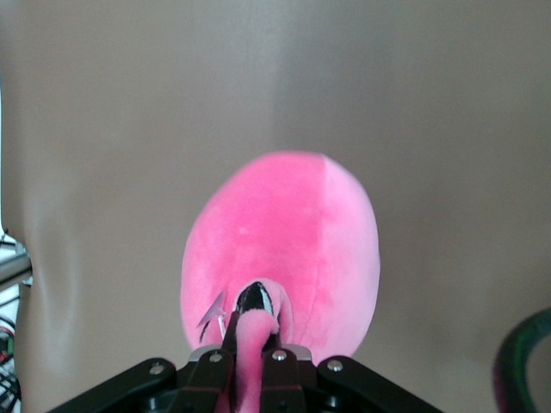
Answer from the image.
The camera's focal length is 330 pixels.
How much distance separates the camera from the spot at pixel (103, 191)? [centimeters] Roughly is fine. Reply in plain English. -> It's roughly 57 cm from the lens.
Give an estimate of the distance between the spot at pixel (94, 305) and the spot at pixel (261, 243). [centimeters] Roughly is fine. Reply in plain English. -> The distance is about 58 cm.
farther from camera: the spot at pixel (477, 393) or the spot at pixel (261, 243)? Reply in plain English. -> the spot at pixel (477, 393)
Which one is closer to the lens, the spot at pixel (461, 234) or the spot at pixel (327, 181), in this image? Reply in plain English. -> The spot at pixel (327, 181), by the look of it.
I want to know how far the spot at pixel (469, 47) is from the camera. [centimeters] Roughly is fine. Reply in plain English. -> 51 cm or so.
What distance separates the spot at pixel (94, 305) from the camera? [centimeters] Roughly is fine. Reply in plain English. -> Its depth is about 62 cm.
